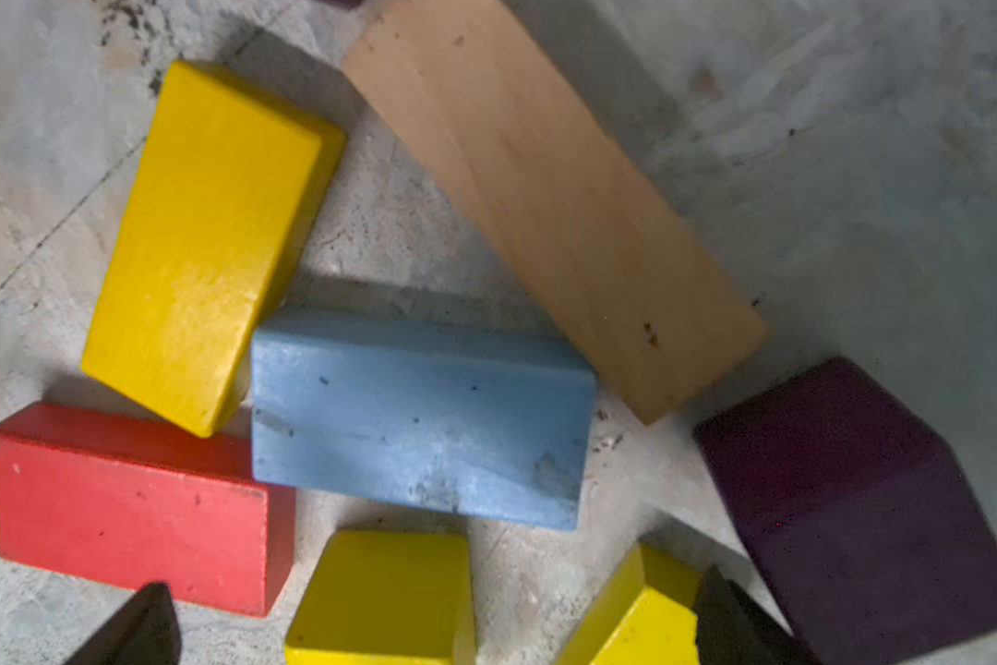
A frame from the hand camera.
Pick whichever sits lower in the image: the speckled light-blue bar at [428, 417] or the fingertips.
the fingertips

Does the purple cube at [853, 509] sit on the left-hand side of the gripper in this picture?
no

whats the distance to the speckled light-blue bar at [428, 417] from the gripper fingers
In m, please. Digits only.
0.03

